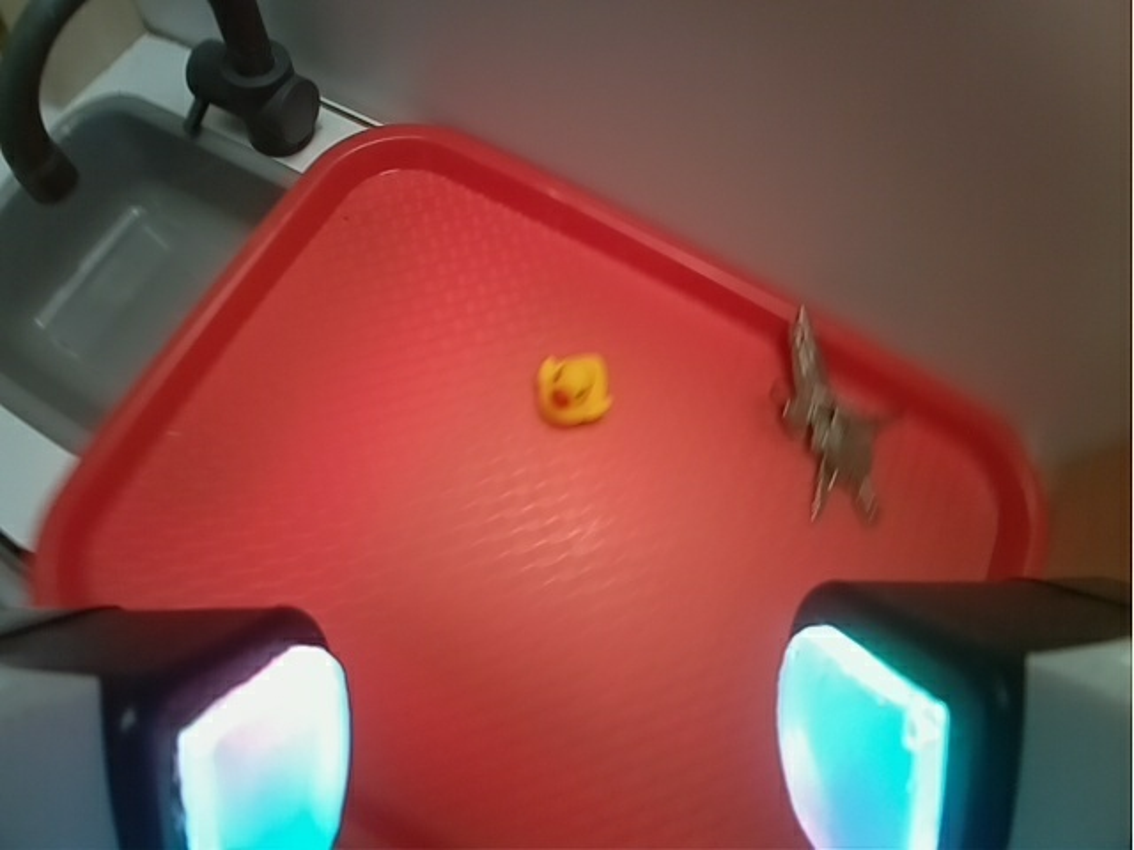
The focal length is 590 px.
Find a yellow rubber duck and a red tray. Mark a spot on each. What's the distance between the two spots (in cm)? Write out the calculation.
Yellow rubber duck: pixel (573, 385), depth ≈ 26.0 cm
Red tray: pixel (553, 610), depth ≈ 24.8 cm
Offset in the image plane ≈ 9.7 cm
Depth offset = 26.0 - 24.8 = 1.2 cm
Distance = √(offset in the image plane² + depth offset²) = √(9.7² + 1.2²) = 9.8 cm
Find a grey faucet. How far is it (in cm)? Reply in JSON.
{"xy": [241, 75], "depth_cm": 27.0}
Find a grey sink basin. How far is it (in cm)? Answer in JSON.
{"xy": [108, 266], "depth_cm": 28.2}
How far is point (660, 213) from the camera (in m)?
0.289
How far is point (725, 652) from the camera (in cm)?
25.0
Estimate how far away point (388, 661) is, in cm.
23.6
